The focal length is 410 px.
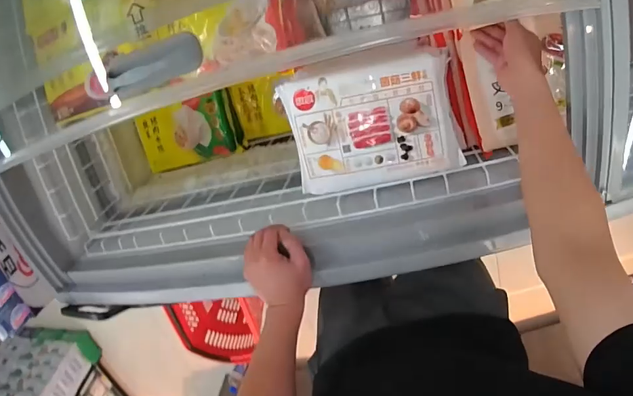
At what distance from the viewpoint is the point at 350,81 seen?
54.8 centimetres

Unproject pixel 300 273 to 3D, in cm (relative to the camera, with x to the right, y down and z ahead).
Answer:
(-2.4, 10.0, 53.6)

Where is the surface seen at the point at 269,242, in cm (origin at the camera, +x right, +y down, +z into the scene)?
(-6.6, 6.1, 54.8)

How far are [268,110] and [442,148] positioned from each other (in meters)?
0.582

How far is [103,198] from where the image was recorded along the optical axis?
0.873 m

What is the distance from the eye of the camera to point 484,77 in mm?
551

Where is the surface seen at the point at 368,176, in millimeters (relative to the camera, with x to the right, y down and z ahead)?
(77, -32, 595)

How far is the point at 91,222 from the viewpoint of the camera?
82.0 cm

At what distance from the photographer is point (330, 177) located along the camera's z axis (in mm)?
608

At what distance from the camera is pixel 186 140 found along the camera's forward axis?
1.003 meters

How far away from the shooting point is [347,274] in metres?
0.576

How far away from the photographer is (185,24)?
0.628 metres

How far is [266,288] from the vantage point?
1.752ft
